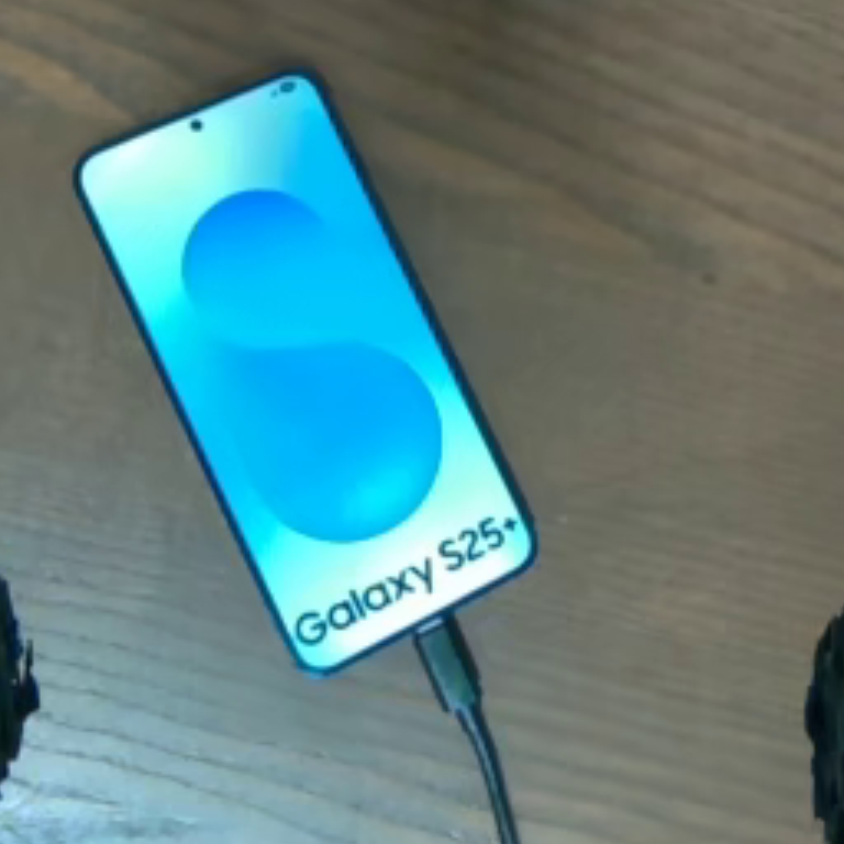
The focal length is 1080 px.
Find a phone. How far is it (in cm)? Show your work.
Position in the image: (311, 370)
Endpoints: (188, 112), (425, 616)
Apparent size = √((425 - 188)² + (616 - 112)²) = 557 px
Physical size ≈ 15.7 cm
Depth = focal length × physical size / apparent size = 1080 × 15.7 / 557 = 30.4 cm
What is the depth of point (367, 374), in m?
0.302
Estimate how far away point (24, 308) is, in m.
0.297
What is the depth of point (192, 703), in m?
0.289
